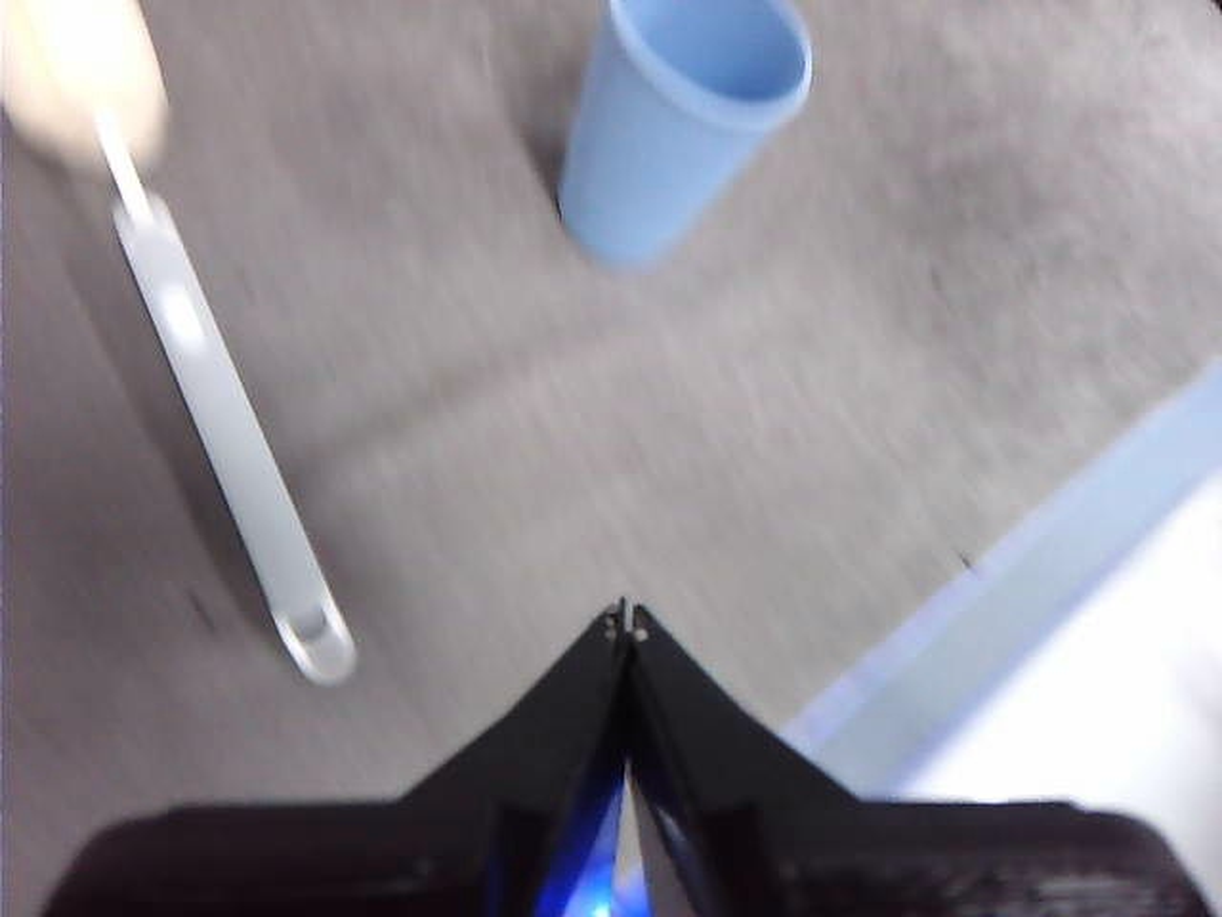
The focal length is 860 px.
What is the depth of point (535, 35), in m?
0.449
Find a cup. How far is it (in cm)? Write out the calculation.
Location: (659, 153)
Edges: (580, 103), (757, 148)
Apparent size = sqrt((757 - 580)^2 + (148 - 103)^2) = 183 px
Real size: about 7.3 cm
Distance = focal length * real size / apparent size = 860 * 7.3 / 183 = 34.3 cm
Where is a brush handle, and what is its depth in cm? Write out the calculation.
Location: (308, 619)
Edges: (137, 219), (335, 682)
Apparent size = sqrt((335 - 137)^2 + (682 - 219)^2) = 504 px
Real size: about 17.6 cm
Distance = focal length * real size / apparent size = 860 * 17.6 / 504 = 30.0 cm
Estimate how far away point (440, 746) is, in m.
0.290
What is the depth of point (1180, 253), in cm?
57.5
